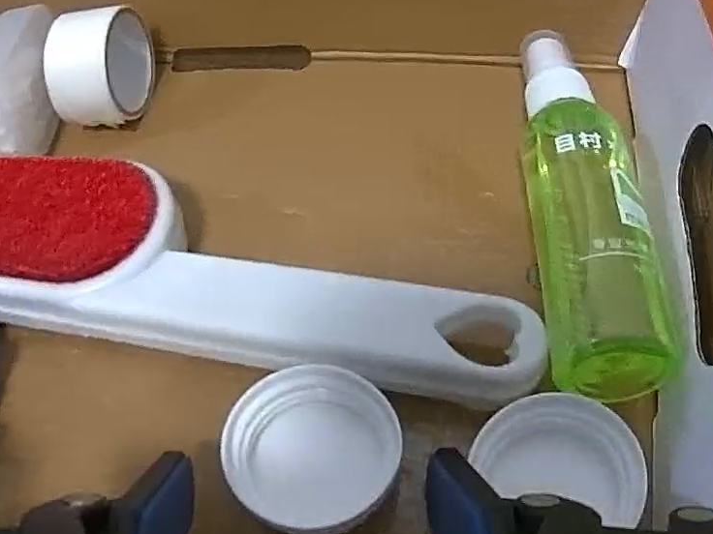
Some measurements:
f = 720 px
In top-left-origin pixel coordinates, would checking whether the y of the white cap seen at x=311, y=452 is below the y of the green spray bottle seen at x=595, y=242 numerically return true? No
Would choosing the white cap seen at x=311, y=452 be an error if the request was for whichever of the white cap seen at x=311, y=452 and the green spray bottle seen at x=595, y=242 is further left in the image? No
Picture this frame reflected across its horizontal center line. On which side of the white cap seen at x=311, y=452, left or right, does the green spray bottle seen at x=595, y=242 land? Right
